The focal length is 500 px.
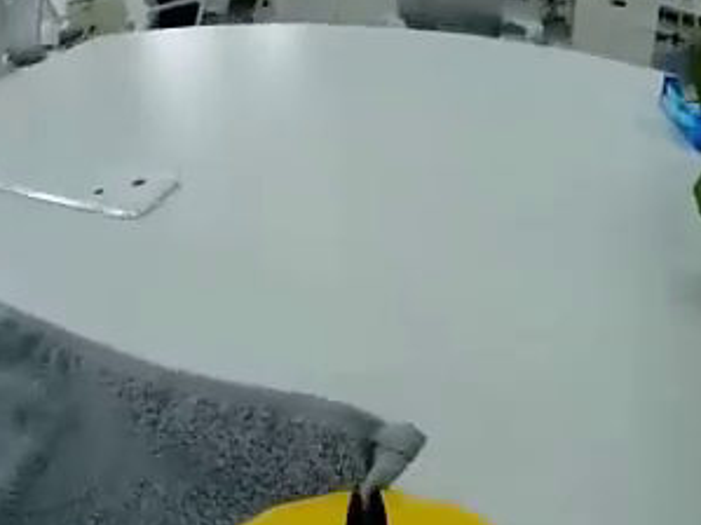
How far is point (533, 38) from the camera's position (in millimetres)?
1861

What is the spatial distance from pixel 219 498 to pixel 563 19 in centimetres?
249.5

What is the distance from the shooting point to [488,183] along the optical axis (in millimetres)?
332

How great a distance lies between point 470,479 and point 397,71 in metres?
0.487

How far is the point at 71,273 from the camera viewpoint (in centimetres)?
26.9

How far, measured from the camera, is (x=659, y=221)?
29.5 centimetres

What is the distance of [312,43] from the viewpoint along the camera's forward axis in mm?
677

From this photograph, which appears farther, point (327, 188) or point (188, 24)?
point (188, 24)

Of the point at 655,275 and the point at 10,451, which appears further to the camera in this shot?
the point at 655,275

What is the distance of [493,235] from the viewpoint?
285 mm

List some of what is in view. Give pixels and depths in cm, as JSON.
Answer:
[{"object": "plain white desk", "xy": [514, 242], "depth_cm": 27.8}]

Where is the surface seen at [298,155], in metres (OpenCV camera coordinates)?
(-0.039, -0.082, 0.373)

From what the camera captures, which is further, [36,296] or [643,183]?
[643,183]

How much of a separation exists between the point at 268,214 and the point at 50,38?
10.772 feet

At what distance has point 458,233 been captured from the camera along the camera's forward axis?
288mm

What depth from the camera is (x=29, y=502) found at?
0.147 m

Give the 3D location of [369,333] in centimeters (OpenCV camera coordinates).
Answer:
(0.9, 3.3, 22.6)

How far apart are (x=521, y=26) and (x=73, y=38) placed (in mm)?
3085
